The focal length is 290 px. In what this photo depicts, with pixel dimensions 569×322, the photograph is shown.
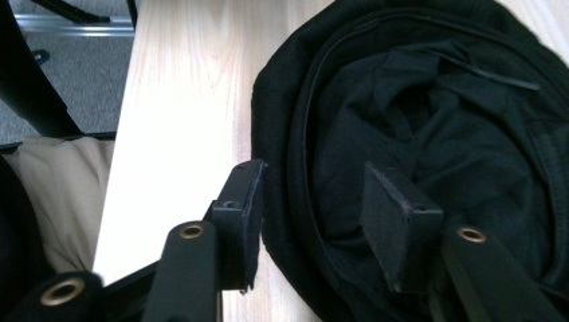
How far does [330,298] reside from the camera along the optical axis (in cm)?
15.2

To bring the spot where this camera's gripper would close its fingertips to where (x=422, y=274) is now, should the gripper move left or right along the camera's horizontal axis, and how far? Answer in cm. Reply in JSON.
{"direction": "right", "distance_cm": 2.6}

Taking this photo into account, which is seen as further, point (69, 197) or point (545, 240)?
point (69, 197)

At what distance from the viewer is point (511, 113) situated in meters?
0.179

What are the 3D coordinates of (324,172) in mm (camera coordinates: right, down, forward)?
(22, 6, 161)

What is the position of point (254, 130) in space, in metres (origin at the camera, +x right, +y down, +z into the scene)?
(-0.018, -0.018, 0.177)

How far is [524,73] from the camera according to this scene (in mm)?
194

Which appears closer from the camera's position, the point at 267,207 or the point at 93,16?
the point at 267,207

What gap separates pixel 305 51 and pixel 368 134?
2.60 inches

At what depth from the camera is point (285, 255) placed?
0.154 m

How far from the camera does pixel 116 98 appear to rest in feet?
3.097

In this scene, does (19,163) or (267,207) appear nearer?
(267,207)

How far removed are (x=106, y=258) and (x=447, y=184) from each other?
0.205 meters

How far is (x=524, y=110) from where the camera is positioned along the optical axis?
18.6cm

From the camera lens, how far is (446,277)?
0.064 meters

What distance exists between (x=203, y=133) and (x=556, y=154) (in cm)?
22.5

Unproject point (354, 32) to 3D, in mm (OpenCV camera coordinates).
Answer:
(45, -82, 186)

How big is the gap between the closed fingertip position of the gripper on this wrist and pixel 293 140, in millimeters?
51

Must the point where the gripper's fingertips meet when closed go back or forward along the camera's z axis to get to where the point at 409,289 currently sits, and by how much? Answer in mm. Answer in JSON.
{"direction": "back", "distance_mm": 38}

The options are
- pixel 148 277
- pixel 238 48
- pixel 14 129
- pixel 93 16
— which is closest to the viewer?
pixel 148 277

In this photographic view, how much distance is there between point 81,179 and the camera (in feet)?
0.962

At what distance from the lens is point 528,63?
195 millimetres

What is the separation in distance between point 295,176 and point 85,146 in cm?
27.3

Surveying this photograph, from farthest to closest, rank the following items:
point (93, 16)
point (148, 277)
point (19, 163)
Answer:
point (93, 16) > point (19, 163) > point (148, 277)

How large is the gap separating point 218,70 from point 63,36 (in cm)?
112.8

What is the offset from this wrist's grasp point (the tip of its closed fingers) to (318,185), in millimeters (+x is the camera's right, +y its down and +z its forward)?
(10, 7, 48)

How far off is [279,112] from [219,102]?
7.3 cm
